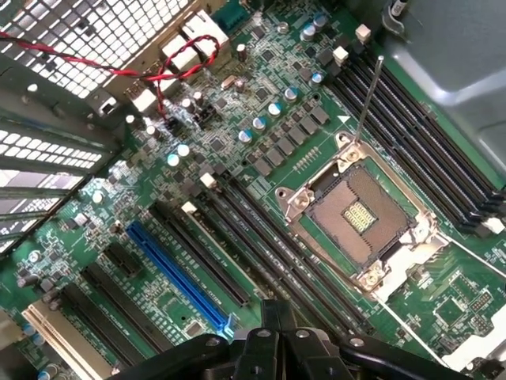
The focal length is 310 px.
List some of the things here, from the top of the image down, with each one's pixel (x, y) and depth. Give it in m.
1. cylindrical capacitor: [320, 20]; 0.203 m
2. cylindrical capacitor: [307, 34]; 0.204 m
3. cylindrical capacitor: [240, 49]; 0.199 m
4. cylindrical capacitor: [290, 95]; 0.203 m
5. cylindrical capacitor: [198, 96]; 0.199 m
6. cylindrical capacitor: [186, 104]; 0.199 m
7. cylindrical capacitor: [274, 109]; 0.203 m
8. cylindrical capacitor: [258, 123]; 0.203 m
9. cylindrical capacitor: [245, 136]; 0.202 m
10. cylindrical capacitor: [173, 160]; 0.203 m
11. black PCIe slot: [160, 212]; 0.201 m
12. blue PCIe slot: [136, 231]; 0.202 m
13. black RAM slot: [115, 252]; 0.201 m
14. black PCIe slot: [269, 267]; 0.207 m
15. black PCIe slot: [93, 274]; 0.200 m
16. cylindrical capacitor: [29, 279]; 0.201 m
17. green computer motherboard: [451, 298]; 0.213 m
18. black PCIe slot: [87, 310]; 0.203 m
19. beige PCI slot: [84, 359]; 0.195 m

